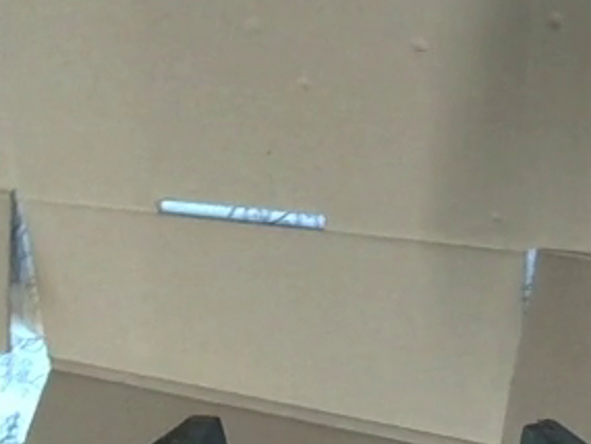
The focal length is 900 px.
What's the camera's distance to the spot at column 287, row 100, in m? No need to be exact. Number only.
0.26
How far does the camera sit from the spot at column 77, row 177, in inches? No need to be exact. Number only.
12
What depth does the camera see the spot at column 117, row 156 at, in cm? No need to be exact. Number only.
30
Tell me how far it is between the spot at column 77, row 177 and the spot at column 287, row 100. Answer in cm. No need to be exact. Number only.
9
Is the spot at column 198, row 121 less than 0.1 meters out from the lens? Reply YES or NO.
NO
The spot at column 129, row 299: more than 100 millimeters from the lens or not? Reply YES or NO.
YES
